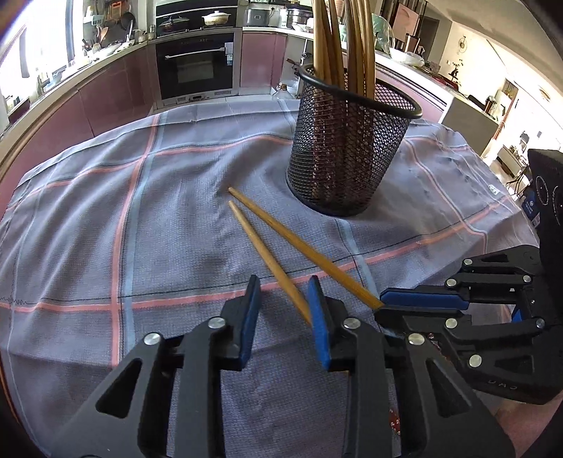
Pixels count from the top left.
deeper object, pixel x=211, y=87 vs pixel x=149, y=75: pixel x=211, y=87
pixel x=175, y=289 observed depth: 4.6 in
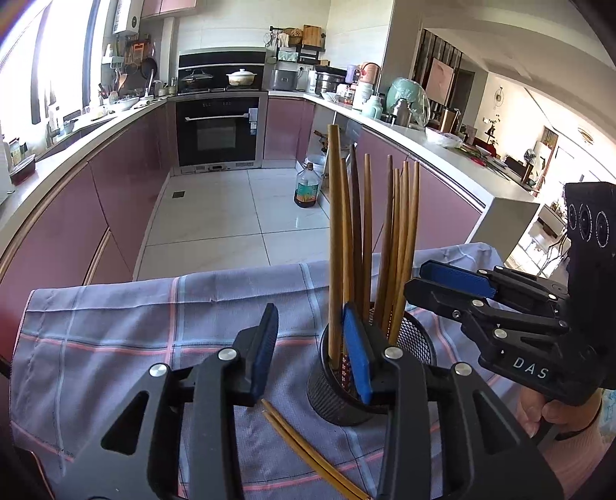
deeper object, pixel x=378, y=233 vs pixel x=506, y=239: pixel x=378, y=233
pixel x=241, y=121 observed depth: 72.7 in
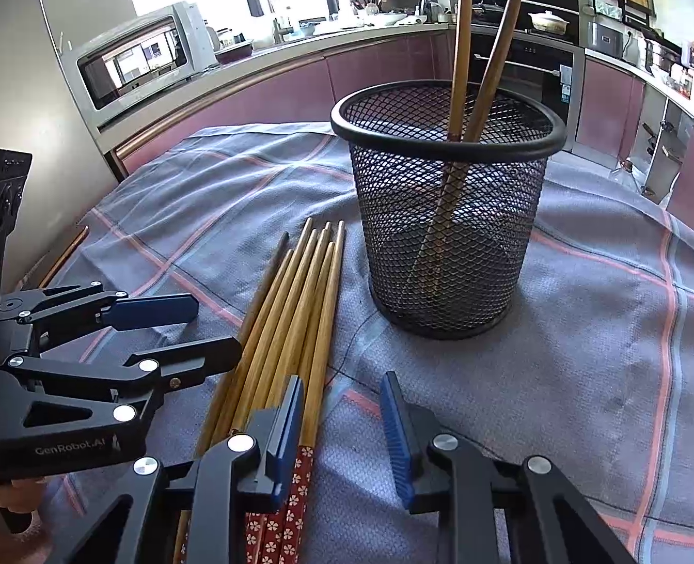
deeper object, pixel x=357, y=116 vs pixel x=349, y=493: pixel x=357, y=116
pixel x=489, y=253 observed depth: 4.3 in
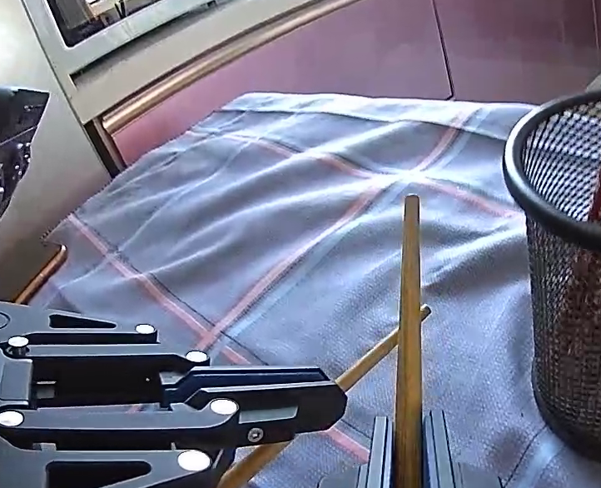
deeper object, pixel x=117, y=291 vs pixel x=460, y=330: pixel x=117, y=291
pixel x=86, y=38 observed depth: 29.8 in
